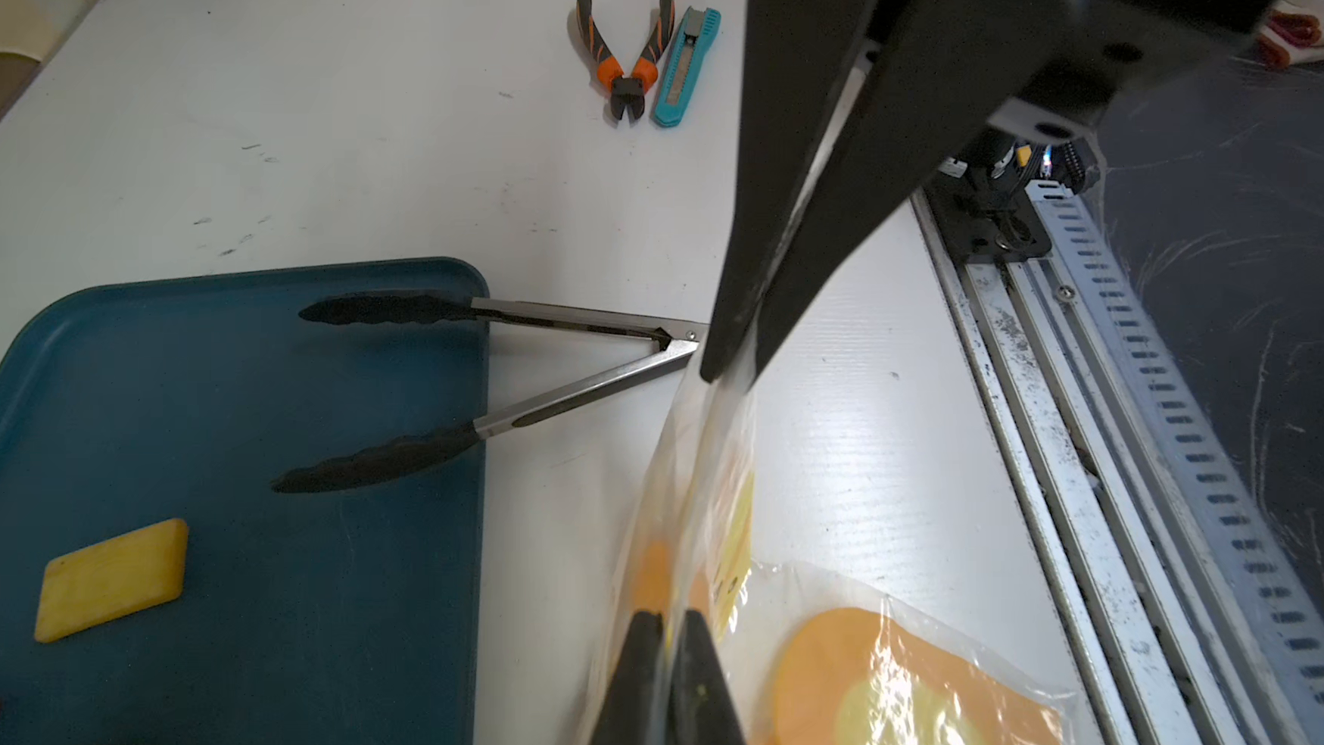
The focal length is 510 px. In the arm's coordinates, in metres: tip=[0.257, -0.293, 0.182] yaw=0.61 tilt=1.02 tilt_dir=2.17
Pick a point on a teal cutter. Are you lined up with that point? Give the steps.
Teal cutter: pixel (683, 66)
Going straight down, the gripper lands at: (669, 660)
Offset right in the picture: about 0.015 m
Offset up in the picture: about 0.403 m
Picture right, in the arm's axes = (cos(yaw), sin(yaw)) = (cos(0.61), sin(0.61)) = (0.820, 0.573)
Picture up, in the arm's axes = (-sin(yaw), cos(yaw)) = (-0.573, 0.820)
Move = offset right * picture right + offset up * picture up = 0.015 * (0.820, 0.573) + 0.403 * (-0.573, 0.820) = (-0.219, 0.339) m
New position = tip + move = (0.257, -0.293) + (-0.219, 0.339) = (0.038, 0.046) m
Distance to move = sqrt((-0.219)^2 + 0.339^2) = 0.404 m
Lined up (within 0.02 m)? 0.404 >= 0.02, so no
